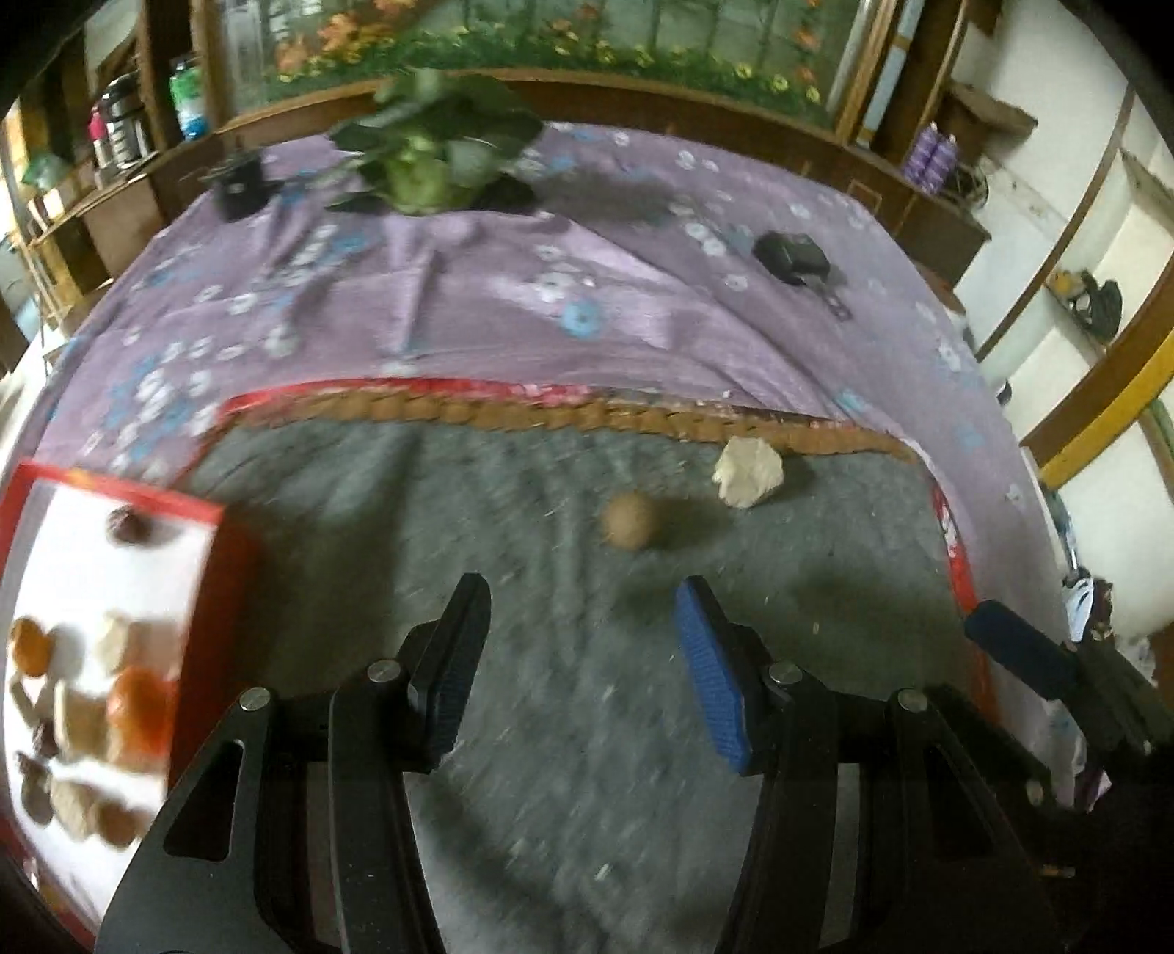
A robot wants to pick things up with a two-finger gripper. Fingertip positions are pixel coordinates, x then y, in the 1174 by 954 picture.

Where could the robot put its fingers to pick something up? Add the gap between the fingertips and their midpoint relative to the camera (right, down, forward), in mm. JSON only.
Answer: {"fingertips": [[696, 448], [784, 517]], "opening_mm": 49, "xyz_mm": [68, 1, 185]}

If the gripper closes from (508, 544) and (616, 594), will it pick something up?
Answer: No

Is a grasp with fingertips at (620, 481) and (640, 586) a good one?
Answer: Yes

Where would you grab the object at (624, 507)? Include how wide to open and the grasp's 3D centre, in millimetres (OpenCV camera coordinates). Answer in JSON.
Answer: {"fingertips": [[577, 506], [677, 554]], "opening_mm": 42, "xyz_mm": [17, 19, 168]}

